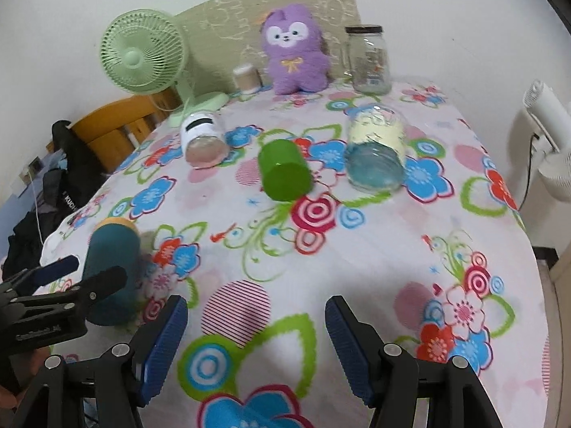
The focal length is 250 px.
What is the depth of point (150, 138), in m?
0.566
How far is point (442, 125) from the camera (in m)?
0.272
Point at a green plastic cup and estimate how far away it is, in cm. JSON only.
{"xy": [283, 167], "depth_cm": 22.9}
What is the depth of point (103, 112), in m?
0.722
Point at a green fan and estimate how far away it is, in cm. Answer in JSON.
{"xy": [144, 50], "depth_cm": 36.4}
